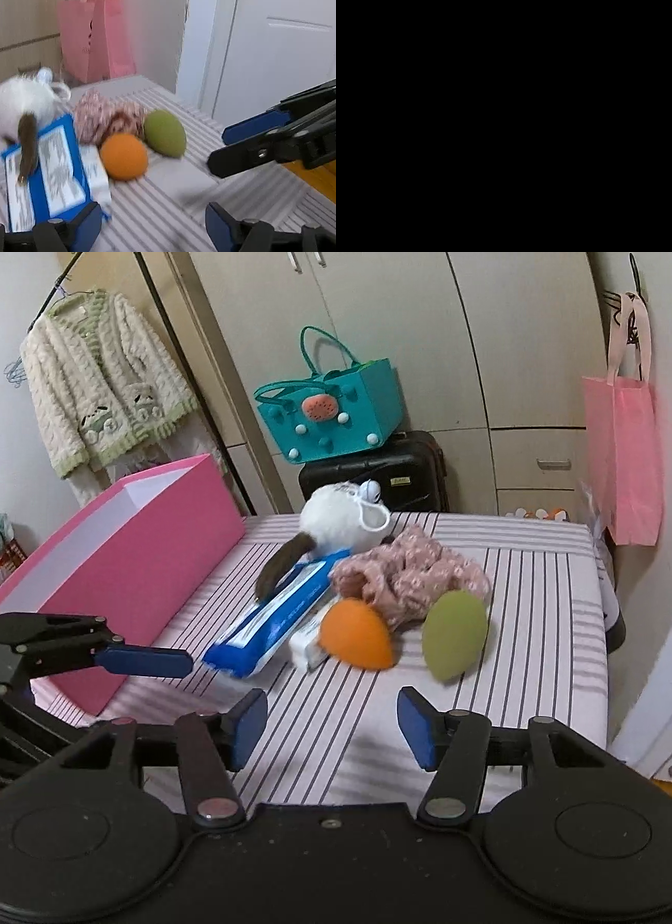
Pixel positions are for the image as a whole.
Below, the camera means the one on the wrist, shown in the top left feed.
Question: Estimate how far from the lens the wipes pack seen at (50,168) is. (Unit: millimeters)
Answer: Looks like 217 millimeters.

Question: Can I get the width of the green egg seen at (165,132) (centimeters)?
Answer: Maybe 4.5 centimeters.

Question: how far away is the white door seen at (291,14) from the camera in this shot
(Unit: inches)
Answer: Roughly 29.0 inches from the viewpoint.

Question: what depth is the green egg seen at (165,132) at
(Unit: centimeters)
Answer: Somewhere near 28.8 centimeters.

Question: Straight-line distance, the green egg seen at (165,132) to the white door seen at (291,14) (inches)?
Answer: Around 28.7 inches.

